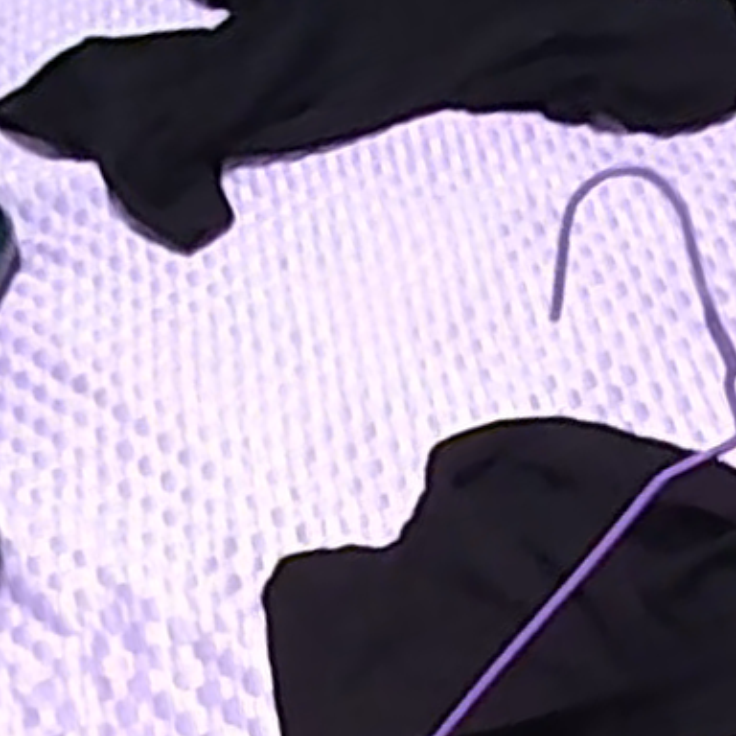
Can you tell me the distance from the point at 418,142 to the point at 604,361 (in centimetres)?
23.1

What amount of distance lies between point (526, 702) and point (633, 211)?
37.5cm

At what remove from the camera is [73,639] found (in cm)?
67.2

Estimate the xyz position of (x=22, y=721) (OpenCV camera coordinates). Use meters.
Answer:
(-0.159, 0.163, 0.641)

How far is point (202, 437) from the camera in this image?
765mm

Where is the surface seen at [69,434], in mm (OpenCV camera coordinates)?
(-163, 37, 773)

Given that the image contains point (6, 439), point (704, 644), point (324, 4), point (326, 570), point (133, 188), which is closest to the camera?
point (704, 644)

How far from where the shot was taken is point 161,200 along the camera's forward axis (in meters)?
0.88

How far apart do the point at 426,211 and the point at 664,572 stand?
1.068ft

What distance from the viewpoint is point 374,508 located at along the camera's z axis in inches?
28.08

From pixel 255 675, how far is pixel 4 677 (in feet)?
0.39

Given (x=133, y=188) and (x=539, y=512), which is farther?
(x=133, y=188)

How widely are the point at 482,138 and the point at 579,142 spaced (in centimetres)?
6.4

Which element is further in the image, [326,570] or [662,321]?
[662,321]

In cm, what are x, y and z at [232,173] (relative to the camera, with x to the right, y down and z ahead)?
(-8.6, -12.4, 90.8)

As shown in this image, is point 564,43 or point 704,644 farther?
point 564,43

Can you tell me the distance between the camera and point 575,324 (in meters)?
0.79

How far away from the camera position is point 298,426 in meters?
0.76

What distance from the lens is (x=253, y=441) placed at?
0.76 metres

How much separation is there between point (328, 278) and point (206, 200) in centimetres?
10.5

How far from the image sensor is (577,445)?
712mm

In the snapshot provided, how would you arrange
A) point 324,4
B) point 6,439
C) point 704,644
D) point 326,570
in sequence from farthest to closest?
point 324,4, point 6,439, point 326,570, point 704,644

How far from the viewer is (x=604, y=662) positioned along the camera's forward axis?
59.6cm
